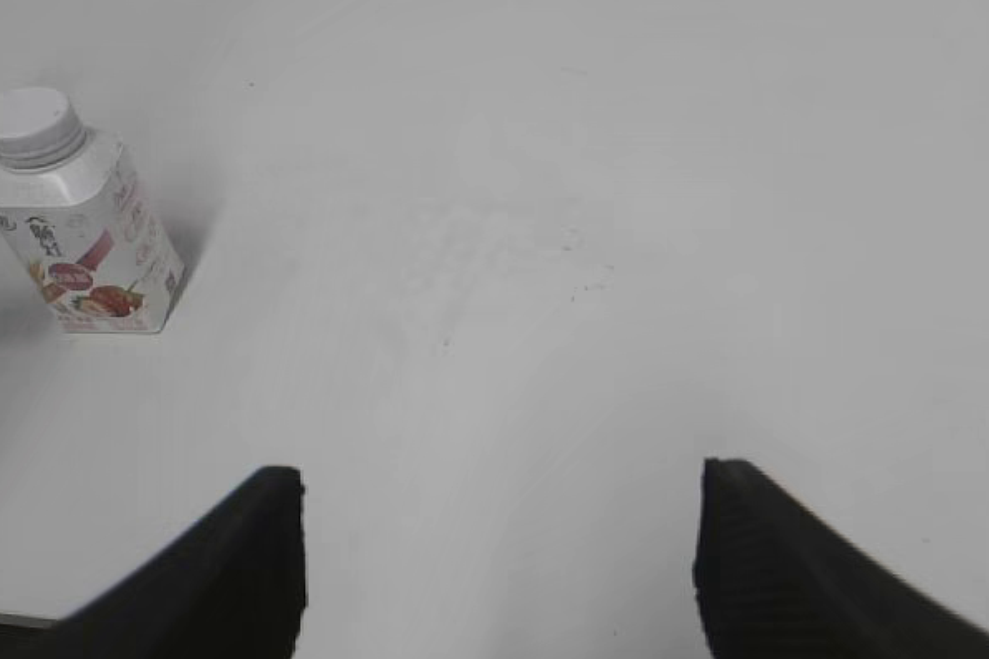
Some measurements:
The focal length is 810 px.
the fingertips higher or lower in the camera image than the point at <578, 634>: higher
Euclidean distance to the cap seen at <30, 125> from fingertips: 33.8 centimetres
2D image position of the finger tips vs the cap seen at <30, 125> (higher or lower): lower
